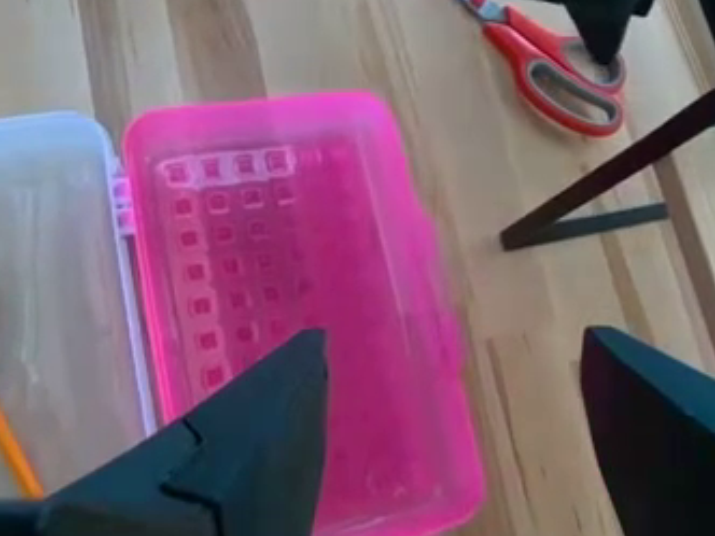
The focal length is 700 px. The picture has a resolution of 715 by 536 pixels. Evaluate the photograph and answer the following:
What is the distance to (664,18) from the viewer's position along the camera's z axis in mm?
465

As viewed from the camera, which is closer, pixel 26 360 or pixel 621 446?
pixel 621 446

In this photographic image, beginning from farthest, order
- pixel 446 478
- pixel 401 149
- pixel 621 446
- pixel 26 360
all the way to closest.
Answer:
pixel 401 149, pixel 446 478, pixel 26 360, pixel 621 446

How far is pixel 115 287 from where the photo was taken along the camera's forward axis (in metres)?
0.337

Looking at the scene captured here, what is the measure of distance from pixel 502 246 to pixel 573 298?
0.168ft

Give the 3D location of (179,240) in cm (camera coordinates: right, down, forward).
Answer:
(-8.6, -1.4, 34.8)

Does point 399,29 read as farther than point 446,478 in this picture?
Yes

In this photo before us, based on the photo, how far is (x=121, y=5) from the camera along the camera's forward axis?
0.372 meters

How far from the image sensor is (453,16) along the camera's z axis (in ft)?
1.383

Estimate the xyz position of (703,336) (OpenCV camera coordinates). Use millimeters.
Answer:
(209, 42, 411)

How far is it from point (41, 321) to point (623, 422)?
29.5cm

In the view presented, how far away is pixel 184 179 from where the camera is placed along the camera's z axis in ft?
1.164

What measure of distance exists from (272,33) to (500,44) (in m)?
0.140

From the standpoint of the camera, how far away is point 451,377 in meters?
0.359

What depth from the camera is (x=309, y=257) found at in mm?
361

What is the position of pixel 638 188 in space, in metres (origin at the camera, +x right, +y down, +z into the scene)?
(0.175, -0.050, 0.425)

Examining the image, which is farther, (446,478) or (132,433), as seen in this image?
(446,478)

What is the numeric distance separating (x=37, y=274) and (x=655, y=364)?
30.4 cm

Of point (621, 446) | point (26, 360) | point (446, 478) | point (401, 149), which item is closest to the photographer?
point (621, 446)

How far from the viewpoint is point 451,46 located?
16.39 inches

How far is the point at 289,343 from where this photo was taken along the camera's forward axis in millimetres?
100

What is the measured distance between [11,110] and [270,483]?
329mm

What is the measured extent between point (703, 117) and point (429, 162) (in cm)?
18.0
